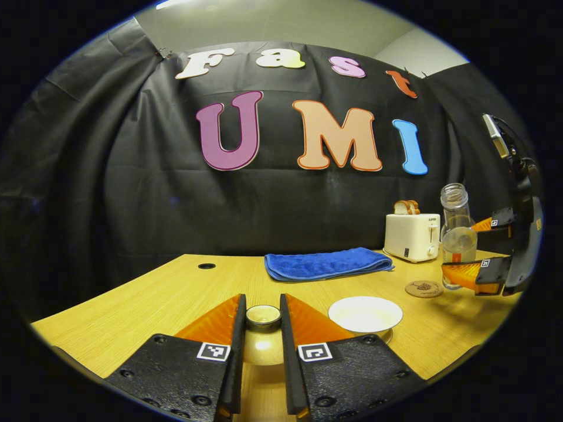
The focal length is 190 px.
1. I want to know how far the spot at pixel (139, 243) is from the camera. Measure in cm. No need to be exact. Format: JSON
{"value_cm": 55}
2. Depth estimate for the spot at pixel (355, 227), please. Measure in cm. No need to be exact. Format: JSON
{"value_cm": 67}
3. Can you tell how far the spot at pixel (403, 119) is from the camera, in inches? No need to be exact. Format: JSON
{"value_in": 25}
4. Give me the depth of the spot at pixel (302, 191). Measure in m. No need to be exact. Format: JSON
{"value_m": 0.65}
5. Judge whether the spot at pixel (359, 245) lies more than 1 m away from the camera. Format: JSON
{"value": false}
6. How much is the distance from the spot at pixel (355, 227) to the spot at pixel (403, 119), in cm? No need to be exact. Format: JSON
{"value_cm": 62}
